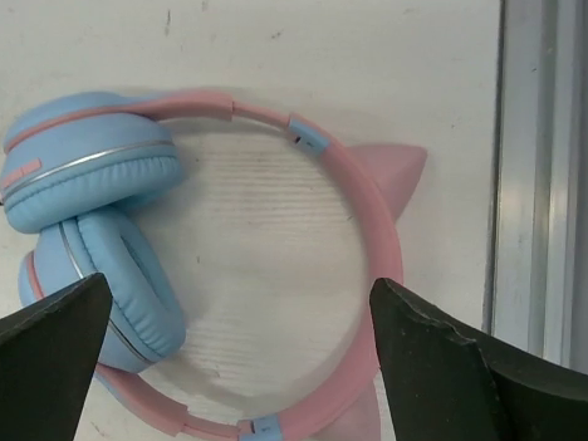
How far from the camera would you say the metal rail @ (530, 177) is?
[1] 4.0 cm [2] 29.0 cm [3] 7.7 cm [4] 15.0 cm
[2] 29.0 cm
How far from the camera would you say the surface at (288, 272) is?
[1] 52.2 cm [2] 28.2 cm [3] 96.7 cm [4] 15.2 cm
[2] 28.2 cm
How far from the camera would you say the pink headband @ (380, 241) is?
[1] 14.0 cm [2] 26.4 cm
[2] 26.4 cm
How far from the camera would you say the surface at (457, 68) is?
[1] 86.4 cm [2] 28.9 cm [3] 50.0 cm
[2] 28.9 cm
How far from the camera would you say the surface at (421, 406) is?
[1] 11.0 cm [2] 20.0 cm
[1] 11.0 cm
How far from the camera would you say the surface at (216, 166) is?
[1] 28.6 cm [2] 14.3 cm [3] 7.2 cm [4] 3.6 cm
[1] 28.6 cm
